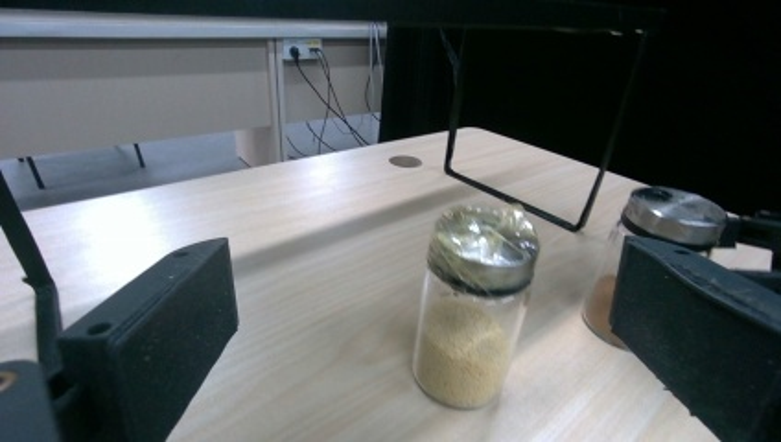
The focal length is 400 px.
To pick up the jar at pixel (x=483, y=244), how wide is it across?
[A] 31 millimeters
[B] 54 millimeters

[B]

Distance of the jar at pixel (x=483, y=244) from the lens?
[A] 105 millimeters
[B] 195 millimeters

[B]

